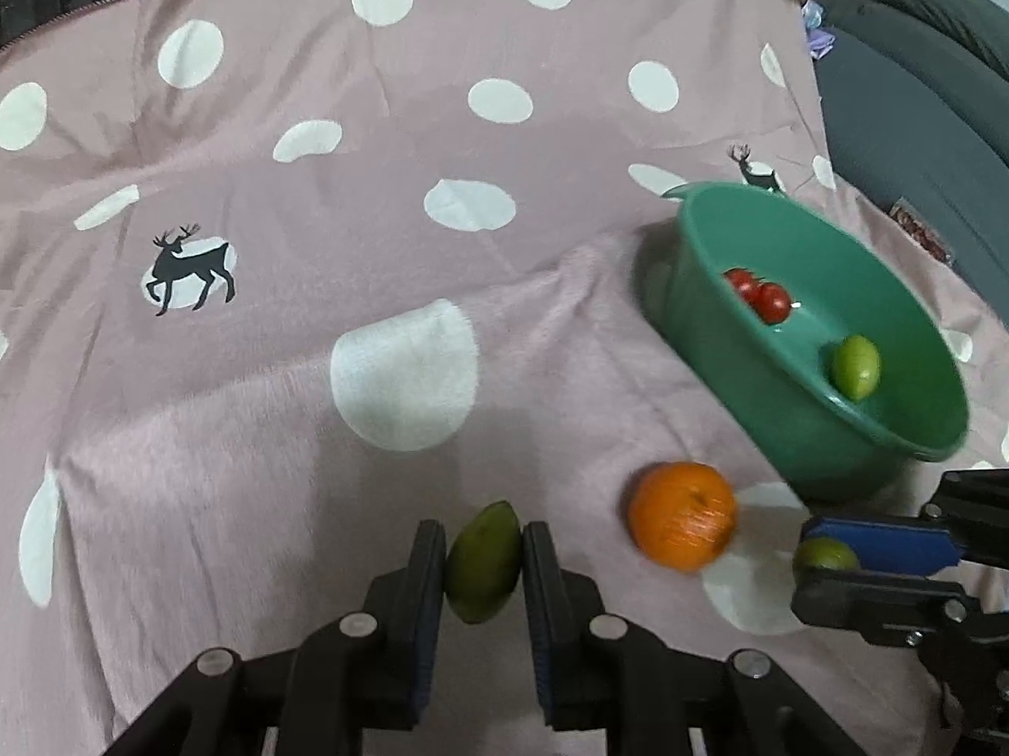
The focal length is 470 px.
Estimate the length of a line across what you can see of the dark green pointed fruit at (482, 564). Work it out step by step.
Actual size ≈ 3.1 cm
Edge pixels: (475, 625), (490, 504)
Size in pixels = √((490 - 475)² + (625 - 504)²) = 122 px
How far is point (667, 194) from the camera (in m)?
0.369
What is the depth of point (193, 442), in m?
0.165
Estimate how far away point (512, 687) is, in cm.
15.0
